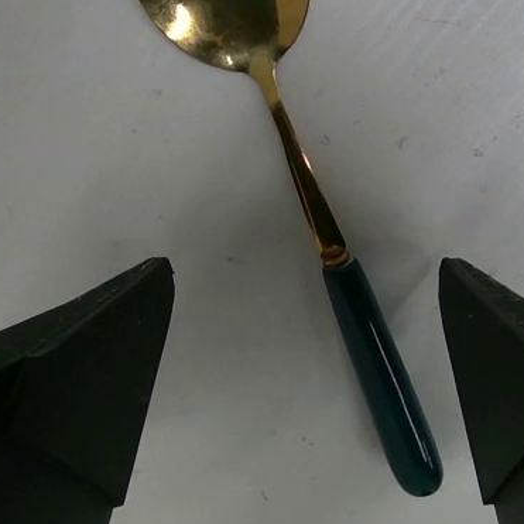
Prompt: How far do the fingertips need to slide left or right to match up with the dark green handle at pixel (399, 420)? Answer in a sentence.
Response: The left/right displacement of the dark green handle at pixel (399, 420) relative to the tool tip is 1.1 in to the right.

